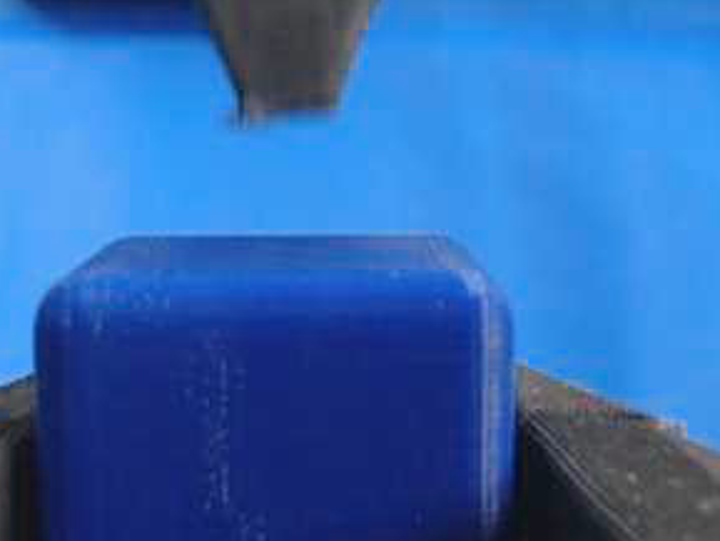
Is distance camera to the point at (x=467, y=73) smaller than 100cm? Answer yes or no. yes
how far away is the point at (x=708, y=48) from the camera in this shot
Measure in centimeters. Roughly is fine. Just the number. 59
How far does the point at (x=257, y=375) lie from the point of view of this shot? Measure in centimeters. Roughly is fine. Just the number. 12
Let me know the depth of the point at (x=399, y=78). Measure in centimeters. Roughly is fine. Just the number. 56
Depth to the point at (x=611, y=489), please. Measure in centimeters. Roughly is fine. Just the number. 12
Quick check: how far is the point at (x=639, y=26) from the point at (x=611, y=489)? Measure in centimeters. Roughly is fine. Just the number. 49
